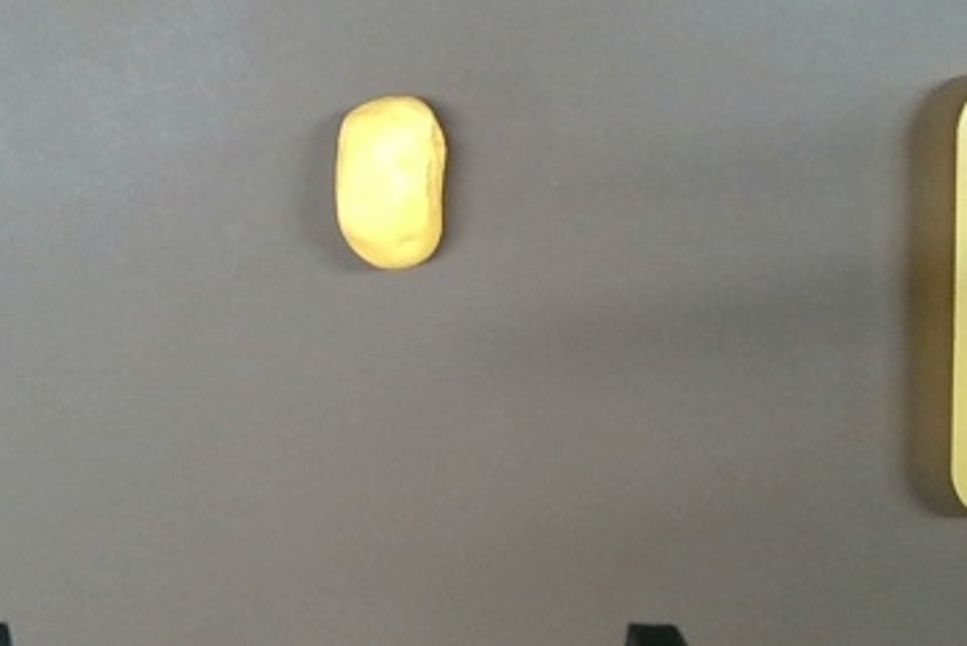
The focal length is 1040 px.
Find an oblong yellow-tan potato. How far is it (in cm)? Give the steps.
Position in the image: (392, 154)
Edges: (391, 97), (391, 269)
Size in the image = 269 − 97 = 172 px
True size ≈ 9.3 cm
Depth = focal length × true size ÷ size in the image = 1040 × 9.3 ÷ 172 = 56.2 cm
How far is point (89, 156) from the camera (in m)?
0.598
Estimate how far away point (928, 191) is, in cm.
58.9
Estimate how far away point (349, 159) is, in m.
0.557
